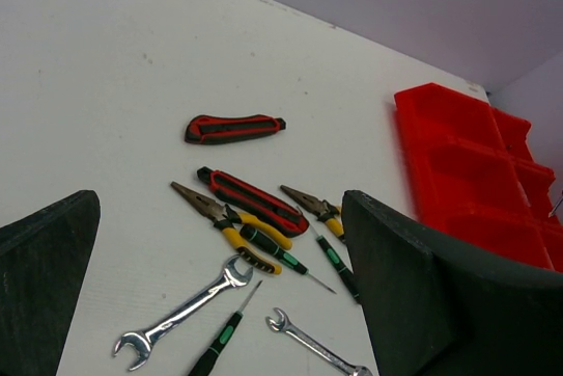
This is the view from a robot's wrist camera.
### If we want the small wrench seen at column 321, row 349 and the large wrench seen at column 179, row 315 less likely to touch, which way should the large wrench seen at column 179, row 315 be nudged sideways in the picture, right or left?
left

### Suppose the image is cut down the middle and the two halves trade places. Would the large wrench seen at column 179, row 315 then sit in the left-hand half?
no

